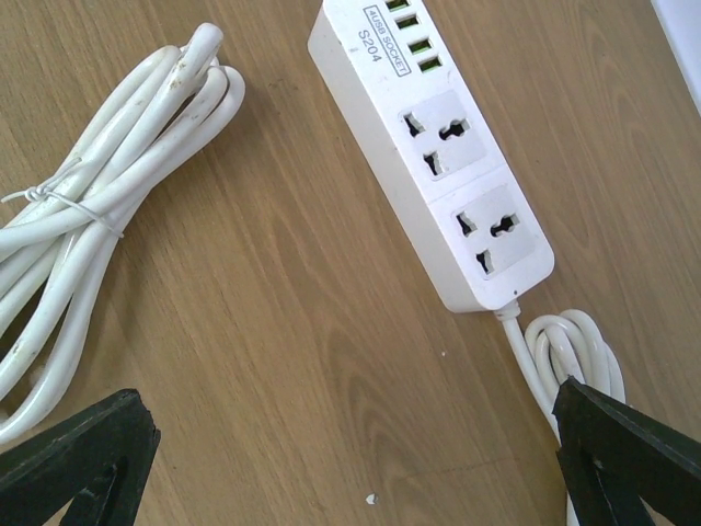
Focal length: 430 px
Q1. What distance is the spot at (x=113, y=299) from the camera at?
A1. 173 millimetres.

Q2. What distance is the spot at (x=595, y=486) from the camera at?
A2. 81 millimetres.

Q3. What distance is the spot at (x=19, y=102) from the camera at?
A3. 171 millimetres.

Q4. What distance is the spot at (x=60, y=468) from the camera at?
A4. 66 millimetres.

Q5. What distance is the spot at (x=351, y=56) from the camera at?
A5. 184 millimetres.

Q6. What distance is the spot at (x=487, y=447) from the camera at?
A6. 214 millimetres.

